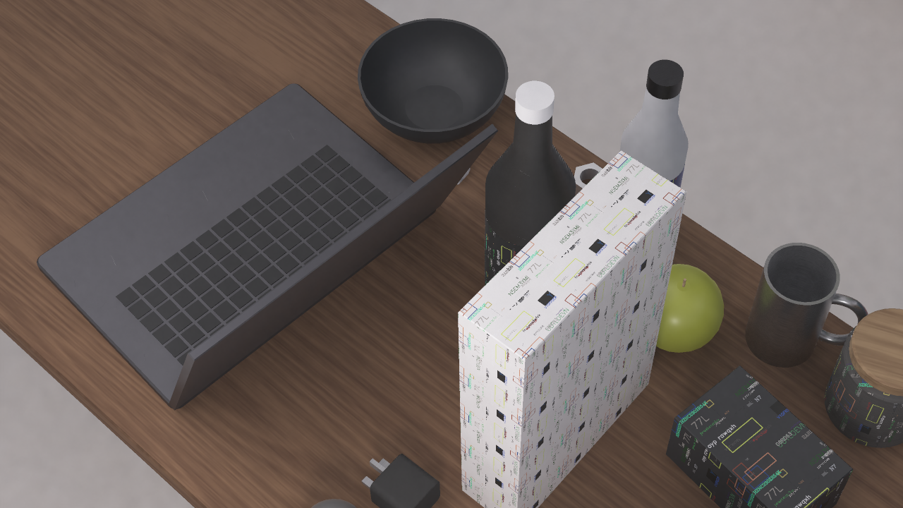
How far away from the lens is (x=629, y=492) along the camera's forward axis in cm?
124.8

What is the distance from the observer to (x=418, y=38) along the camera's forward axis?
1.504m

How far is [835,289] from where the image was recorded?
1.236 meters

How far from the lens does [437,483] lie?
1.219 metres

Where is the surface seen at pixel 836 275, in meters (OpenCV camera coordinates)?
(0.334, 0.019, 1.245)

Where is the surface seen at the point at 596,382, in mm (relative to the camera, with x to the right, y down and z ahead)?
(117, 104, 1164)

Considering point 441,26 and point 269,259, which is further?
point 441,26

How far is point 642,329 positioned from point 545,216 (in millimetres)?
123

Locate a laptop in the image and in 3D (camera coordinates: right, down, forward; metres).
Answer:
(241, 240), at (-0.203, -0.013, 1.390)

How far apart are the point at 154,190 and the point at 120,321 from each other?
0.153 metres

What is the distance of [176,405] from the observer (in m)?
1.272

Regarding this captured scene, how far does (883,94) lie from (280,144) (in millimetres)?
1437

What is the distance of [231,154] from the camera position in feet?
4.762

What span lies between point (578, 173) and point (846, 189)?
44.56 inches

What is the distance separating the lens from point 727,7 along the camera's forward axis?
266.0cm

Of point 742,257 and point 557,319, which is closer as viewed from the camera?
point 557,319

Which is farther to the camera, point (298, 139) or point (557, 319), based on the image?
point (298, 139)

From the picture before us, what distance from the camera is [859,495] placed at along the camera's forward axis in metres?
1.244

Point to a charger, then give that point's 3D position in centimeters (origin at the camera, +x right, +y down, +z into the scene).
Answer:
[402, 485], at (-4.2, 19.6, 121.8)
